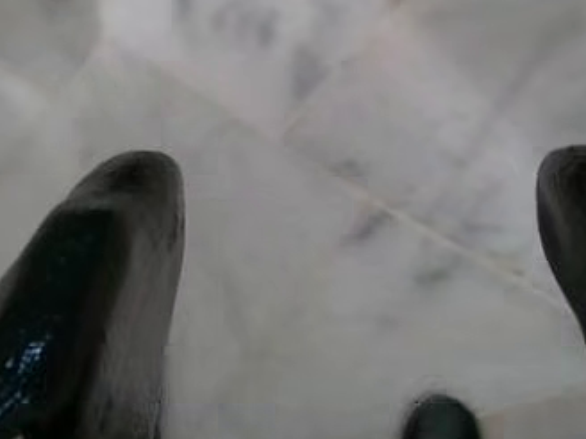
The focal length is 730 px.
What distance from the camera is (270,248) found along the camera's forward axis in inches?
27.89

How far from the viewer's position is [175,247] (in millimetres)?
99

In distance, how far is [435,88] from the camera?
69.5 cm

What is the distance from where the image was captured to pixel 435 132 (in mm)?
693

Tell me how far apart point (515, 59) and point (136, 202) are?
66.9 cm

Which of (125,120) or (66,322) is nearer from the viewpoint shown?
(66,322)

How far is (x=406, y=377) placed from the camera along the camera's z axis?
68.6cm

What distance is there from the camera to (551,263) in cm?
10.2

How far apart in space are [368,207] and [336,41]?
16.8 cm

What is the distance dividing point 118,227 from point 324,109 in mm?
648

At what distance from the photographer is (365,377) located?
689mm

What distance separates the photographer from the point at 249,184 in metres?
0.716

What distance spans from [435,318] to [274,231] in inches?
6.70

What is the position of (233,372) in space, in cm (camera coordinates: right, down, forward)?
(-5.8, 14.3, 70.7)

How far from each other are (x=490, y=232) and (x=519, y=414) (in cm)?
16.1

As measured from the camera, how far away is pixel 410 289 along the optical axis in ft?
2.255

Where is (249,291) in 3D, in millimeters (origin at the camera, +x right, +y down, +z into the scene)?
(-44, 68, 710)

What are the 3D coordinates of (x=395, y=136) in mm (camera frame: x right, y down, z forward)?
(97, -81, 697)

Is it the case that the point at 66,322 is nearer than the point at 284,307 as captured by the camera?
Yes

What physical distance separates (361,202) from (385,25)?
17.7 cm

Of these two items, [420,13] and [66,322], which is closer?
[66,322]
